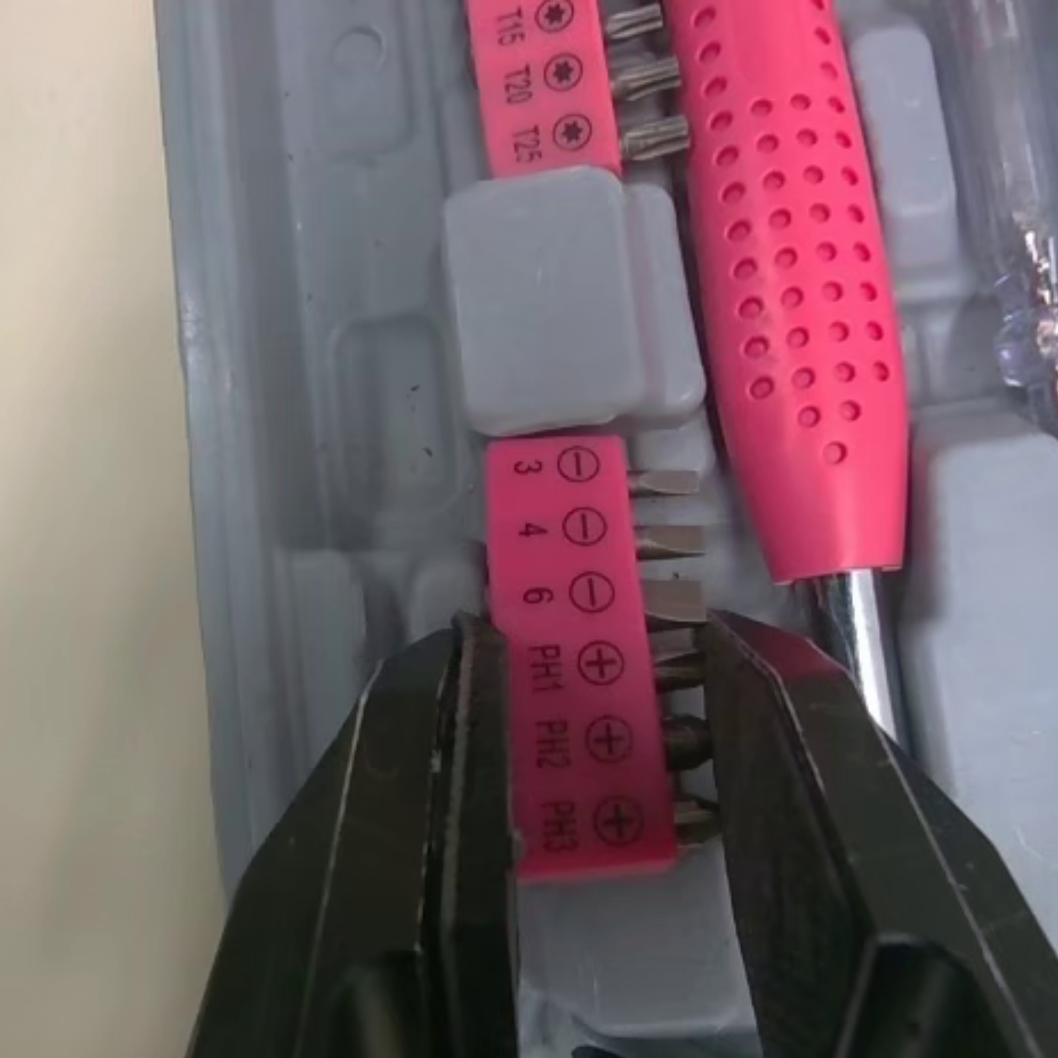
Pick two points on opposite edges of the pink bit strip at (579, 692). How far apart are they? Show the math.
Real size: about 4.6 cm
Edges: (549, 438), (601, 876)
Size in the image = sqrt((601 - 549)^2 + (876 - 438)^2) = 441 px
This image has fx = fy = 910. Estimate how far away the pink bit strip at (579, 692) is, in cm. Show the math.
Depth = focal length * real size / size in the image = 910 * 4.6 / 441 = 9.5 cm
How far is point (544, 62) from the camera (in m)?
0.106
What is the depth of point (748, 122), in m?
0.102
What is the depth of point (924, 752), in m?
0.099
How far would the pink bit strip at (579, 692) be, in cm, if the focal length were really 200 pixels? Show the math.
Depth = focal length * real size / size in the image = 200 * 4.6 / 441 = 2.1 cm
